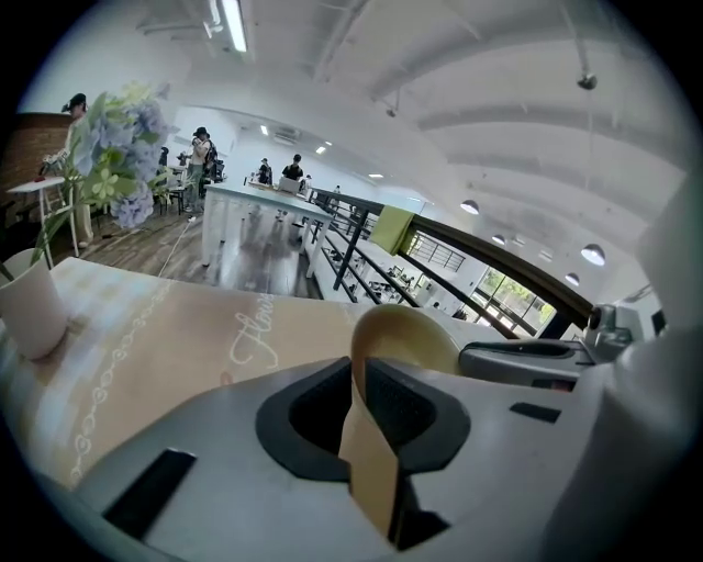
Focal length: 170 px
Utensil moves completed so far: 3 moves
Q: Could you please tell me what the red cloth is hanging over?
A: The cloth is green rather than red, and it hangs over the railing.
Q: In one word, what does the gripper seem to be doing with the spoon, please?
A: Holding
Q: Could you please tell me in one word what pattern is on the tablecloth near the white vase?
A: Checkered
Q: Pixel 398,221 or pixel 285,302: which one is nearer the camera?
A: pixel 285,302
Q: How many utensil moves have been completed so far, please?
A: 3 moves
